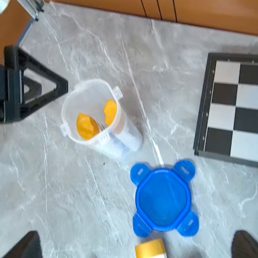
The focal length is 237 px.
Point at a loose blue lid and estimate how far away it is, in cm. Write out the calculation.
Position in the image: (163, 199)
Opposite edges: (135, 201), (192, 198)
Size in the image = √((192 − 135)² + (201 − 198)²) = 57 px
Physical size ≈ 8.6 cm
Distance = focal length × physical size ÷ size in the image = 237 × 8.6 ÷ 57 = 35.8 cm
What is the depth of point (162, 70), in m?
0.453
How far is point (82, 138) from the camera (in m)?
0.306
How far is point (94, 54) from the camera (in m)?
0.517
